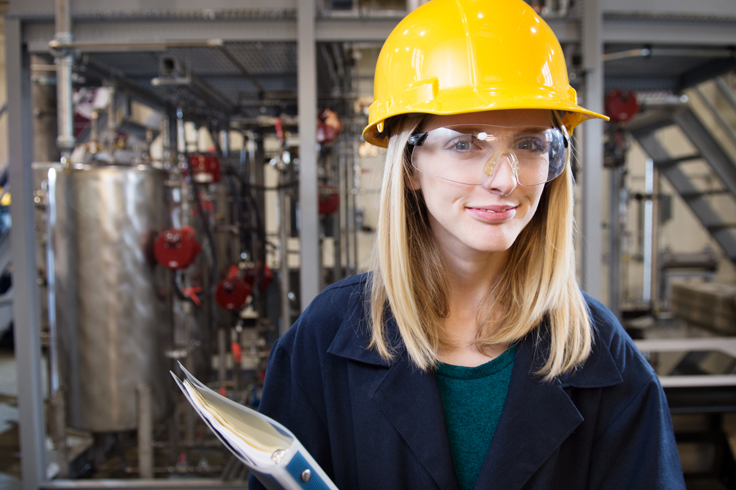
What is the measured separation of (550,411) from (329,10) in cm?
205

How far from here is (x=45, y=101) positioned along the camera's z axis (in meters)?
2.68

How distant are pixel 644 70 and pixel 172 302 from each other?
3.78 metres

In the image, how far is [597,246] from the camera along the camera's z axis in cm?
212

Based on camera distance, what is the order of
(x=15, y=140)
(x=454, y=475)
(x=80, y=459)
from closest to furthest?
(x=454, y=475) → (x=15, y=140) → (x=80, y=459)

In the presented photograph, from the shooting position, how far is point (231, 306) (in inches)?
119

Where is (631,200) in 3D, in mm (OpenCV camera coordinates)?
(3644, -619, 6078)

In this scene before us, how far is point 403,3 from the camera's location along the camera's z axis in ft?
22.6

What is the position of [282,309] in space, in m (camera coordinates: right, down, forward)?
(-0.56, 0.42, 2.87)

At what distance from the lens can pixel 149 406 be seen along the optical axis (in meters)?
2.40

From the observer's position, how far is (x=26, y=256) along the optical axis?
212cm

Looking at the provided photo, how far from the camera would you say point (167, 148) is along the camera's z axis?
2959mm

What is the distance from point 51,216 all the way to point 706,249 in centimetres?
703

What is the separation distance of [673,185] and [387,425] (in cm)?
505

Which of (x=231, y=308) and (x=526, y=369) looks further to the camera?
(x=231, y=308)

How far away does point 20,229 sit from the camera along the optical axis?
209 centimetres

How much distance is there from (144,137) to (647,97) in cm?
469

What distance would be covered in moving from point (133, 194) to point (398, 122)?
2053mm

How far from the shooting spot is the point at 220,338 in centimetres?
326

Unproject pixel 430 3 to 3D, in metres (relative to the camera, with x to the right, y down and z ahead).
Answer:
(0.11, -0.43, 0.78)

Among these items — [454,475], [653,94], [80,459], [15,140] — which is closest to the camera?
[454,475]

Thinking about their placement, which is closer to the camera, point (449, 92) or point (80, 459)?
point (449, 92)

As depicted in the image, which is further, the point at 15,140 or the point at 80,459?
the point at 80,459
